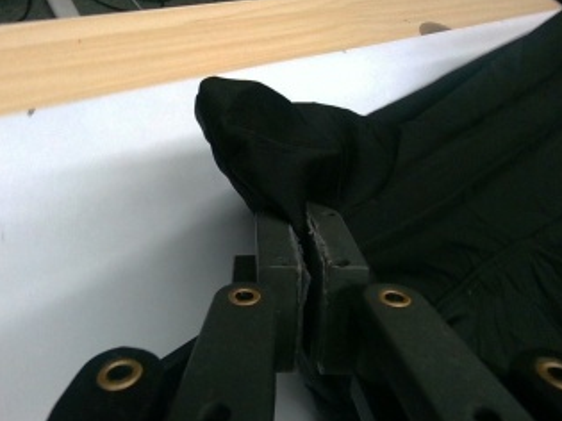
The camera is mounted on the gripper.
distance from point (2, 20) to point (97, 197)? Report lengths in millimetres.
Answer:
1393 millimetres
Guess how far point (20, 407) is from the lens. Report lengths in millimetres.
Answer:
120 millimetres
Determine the distance from point (20, 407) to point (214, 197). Report lengths in millimetres.
Answer:
108 millimetres
What's the 3D distance point (291, 289) to point (59, 354)? Report lengths in millimetres.
Answer:
99 millimetres
Depth of point (214, 197) from the viewer? Report lengths in millimetres.
Answer:
182 millimetres
Point (225, 70) closer than point (2, 20)? Return a boolean.
Answer:
true
Hey, which is nearer the camera, point (59, 354) or point (97, 197)?
Answer:
point (59, 354)
